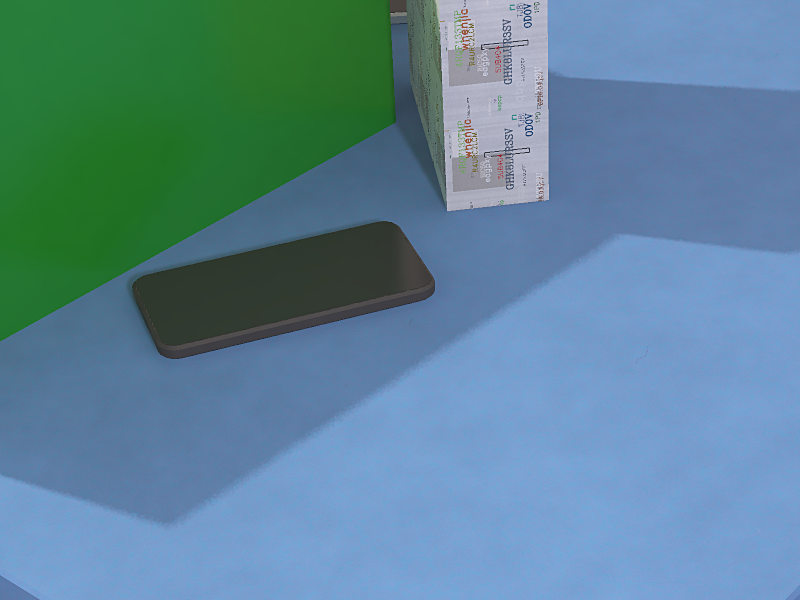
<question>distance the phone located at x=281, y=289 and the spot at pixel x=440, y=194
Round it.</question>
<answer>I get 0.13 m.</answer>
<question>From this vantage point, how far off is the phone located at x=281, y=289? Round it.</question>
<answer>Roughly 1.11 m.</answer>
<question>Distance of the spot at pixel x=799, y=284 from camera < 2 m?</question>
<answer>yes</answer>
<question>what is distance between the spot at pixel x=117, y=143 and the spot at pixel x=799, y=284
Round it.</question>
<answer>That's roughly 0.36 m.</answer>
<question>Using depth, how far is the spot at pixel x=22, y=242 from the spot at pixel x=434, y=38? Round it.</question>
<answer>My estimate is 0.24 m.</answer>
<question>the depth at the spot at pixel x=238, y=166? Round it.</question>
<answer>1.17 m or so.</answer>
<question>Depth estimate for the spot at pixel x=117, y=143, please. Round it.</question>
<answer>It's about 1.10 m away.</answer>
<question>Guess how far the spot at pixel x=22, y=242 is from the lens. Round it.</question>
<answer>Approximately 1.08 m.</answer>
